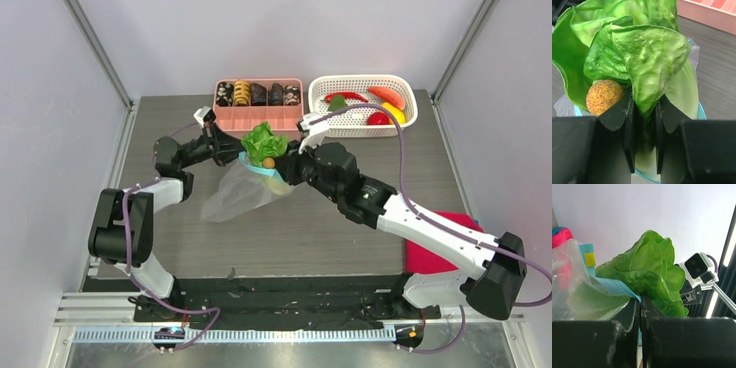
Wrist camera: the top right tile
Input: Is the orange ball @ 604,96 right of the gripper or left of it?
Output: left
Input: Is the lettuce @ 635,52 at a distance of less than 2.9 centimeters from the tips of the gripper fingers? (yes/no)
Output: no
